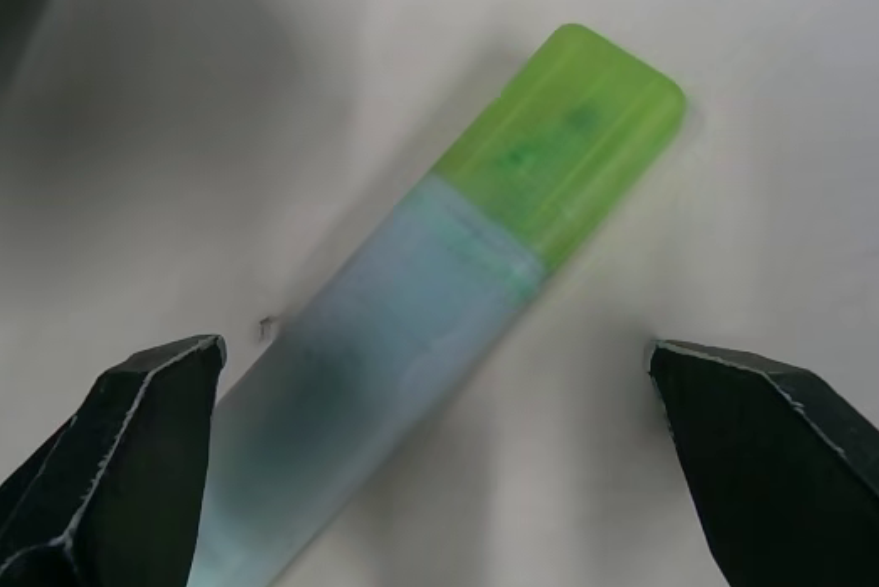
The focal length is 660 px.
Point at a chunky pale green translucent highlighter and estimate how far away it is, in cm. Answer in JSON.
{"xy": [395, 332], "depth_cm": 10.2}
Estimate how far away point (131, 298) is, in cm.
12.7
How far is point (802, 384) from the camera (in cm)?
7.3
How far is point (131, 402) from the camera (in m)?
0.07
